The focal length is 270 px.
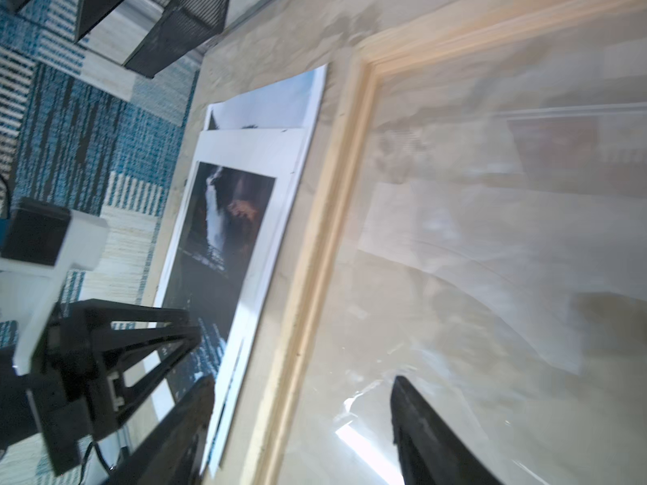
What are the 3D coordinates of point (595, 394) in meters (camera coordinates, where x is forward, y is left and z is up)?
(0.116, -0.106, -0.056)

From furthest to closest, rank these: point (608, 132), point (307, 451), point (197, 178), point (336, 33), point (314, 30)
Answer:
point (197, 178) > point (314, 30) > point (336, 33) > point (307, 451) > point (608, 132)

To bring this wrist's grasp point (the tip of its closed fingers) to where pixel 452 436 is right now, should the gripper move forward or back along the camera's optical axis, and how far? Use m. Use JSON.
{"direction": "back", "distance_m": 0.023}

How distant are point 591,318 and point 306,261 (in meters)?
0.164

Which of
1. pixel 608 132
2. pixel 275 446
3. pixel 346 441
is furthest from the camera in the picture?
pixel 275 446

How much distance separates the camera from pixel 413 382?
162 millimetres

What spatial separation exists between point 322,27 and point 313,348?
0.966 ft

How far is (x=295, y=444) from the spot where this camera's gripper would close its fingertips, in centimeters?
15.3

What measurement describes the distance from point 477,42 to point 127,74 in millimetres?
659

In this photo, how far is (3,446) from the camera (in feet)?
0.469

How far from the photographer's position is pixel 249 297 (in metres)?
0.278

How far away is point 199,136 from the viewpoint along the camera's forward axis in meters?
0.466

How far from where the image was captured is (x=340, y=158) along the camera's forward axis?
21.9 cm

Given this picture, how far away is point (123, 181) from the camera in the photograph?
0.567 m

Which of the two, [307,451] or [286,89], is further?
[286,89]

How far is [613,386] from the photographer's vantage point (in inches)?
4.48

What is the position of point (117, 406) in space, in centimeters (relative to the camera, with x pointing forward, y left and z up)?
(17.8, 14.3, -10.6)

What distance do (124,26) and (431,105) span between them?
65.0 centimetres

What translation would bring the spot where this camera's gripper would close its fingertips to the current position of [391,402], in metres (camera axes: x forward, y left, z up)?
(0.004, -0.032, -0.003)

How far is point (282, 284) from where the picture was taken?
25.5cm

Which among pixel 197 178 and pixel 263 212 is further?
pixel 197 178

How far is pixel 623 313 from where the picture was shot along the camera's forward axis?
0.115m

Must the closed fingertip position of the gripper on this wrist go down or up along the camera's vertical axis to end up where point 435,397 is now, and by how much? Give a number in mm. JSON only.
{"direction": "down", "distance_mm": 29}

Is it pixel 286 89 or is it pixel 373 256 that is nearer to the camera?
pixel 373 256

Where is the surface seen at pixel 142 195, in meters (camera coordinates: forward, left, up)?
(0.597, 0.421, 0.101)

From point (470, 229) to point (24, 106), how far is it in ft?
2.343

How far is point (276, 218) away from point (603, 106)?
0.733 feet
